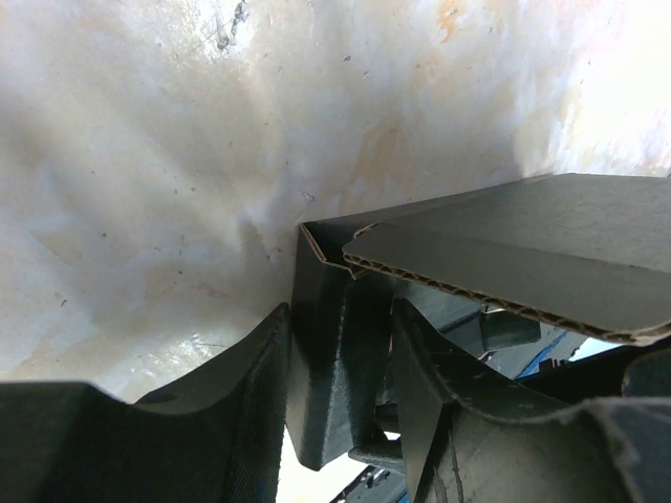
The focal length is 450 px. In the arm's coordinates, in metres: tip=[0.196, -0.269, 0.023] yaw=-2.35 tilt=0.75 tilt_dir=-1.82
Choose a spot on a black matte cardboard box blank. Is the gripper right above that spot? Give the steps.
Black matte cardboard box blank: at (612, 256)
Spot straight below the gripper: (344, 310)
Error right in the image ≈ 0.033 m
Error up in the image ≈ 0.037 m
Image right, in the arm's axes = (cos(yaw), sin(yaw)) = (cos(-2.35), sin(-2.35)) = (-0.703, -0.711)
Image up, in the arm's axes = (-sin(yaw), cos(yaw)) = (0.711, -0.703)
Move = error right × image right + error up × image up = 0.033 × (-0.703, -0.711) + 0.037 × (0.711, -0.703) = (0.003, -0.049) m
Target = tip + move = (0.196, -0.269) + (0.003, -0.049) = (0.199, -0.318) m
Length of the move = √(0.003² + (-0.049)²) = 0.049 m
Lined up (within 0.02 m)? 0.049 ≥ 0.02, so no
